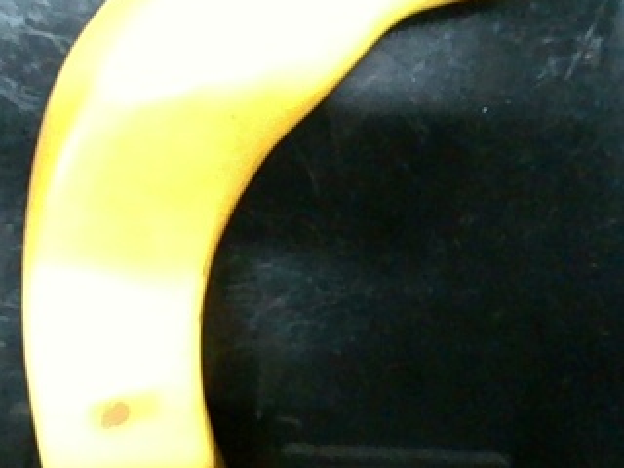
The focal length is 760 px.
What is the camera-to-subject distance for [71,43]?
0.484 feet

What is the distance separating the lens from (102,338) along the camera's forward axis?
0.128m

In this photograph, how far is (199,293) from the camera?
132 mm

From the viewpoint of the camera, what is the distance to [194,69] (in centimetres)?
12.0

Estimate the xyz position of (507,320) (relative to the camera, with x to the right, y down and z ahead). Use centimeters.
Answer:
(4.4, 1.9, 17.1)

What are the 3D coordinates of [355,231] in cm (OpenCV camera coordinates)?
(0.9, -0.1, 16.3)

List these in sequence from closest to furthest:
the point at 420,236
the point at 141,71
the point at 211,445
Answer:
the point at 141,71 → the point at 211,445 → the point at 420,236

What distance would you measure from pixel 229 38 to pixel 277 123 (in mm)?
17

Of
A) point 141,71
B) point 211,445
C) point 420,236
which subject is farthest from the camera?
point 420,236

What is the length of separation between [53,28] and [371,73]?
6.4 centimetres

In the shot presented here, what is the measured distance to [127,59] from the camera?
0.119 metres

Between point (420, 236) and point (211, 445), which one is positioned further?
point (420, 236)

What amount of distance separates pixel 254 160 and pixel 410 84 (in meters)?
0.043

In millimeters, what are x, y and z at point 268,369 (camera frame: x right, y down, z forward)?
(-10, 30, 170)

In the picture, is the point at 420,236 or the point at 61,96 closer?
the point at 61,96

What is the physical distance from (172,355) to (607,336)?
0.101 metres

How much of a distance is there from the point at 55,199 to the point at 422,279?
8.1 centimetres

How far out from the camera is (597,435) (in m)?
0.181

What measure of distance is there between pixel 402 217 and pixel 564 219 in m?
0.036

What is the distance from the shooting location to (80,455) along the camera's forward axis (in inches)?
5.22

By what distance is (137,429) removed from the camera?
133 mm

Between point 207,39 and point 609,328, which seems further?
point 609,328

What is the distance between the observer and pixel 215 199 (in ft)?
0.421
